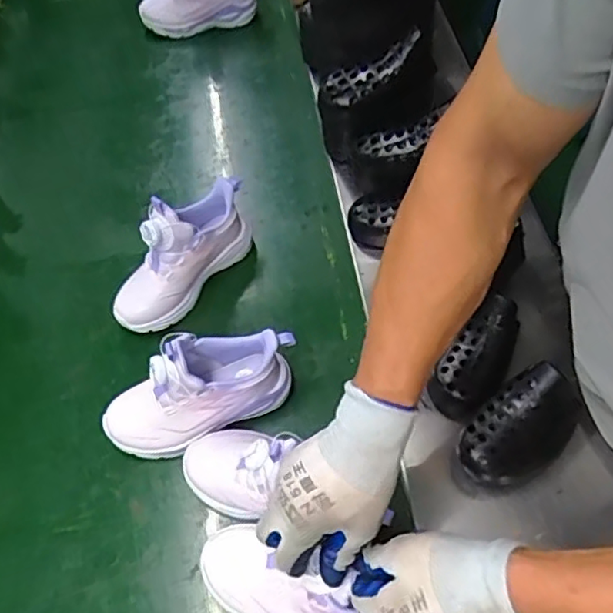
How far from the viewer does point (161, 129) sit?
3.152ft

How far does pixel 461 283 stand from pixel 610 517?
0.332 metres

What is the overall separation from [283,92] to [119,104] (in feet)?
0.913

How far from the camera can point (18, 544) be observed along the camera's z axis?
23.88 inches

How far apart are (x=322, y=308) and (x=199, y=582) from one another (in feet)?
1.102

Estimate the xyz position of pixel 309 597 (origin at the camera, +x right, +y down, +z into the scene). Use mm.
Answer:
(3, 244, 493)

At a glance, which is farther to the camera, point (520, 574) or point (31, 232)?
point (31, 232)

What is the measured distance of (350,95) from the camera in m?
0.717

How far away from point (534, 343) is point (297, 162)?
42.5cm

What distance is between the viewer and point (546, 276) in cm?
70.7

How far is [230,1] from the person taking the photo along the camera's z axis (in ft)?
3.563

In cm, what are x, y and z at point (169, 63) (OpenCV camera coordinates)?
(-25.2, -44.5, 107.6)

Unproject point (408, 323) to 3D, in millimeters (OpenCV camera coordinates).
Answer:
(73, 12, 419)

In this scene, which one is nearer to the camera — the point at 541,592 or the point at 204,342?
the point at 541,592

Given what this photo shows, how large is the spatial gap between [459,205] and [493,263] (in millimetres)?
56

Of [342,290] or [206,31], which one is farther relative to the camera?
[206,31]

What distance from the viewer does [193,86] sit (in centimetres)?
103.4

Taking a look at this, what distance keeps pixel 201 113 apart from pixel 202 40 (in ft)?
0.746

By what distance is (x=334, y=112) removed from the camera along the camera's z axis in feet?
2.477

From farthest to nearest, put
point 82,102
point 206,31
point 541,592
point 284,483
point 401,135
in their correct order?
point 206,31, point 82,102, point 401,135, point 284,483, point 541,592

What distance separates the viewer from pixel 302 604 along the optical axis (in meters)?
0.502

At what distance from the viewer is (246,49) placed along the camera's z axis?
108.2 cm

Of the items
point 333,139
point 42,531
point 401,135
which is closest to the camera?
point 42,531
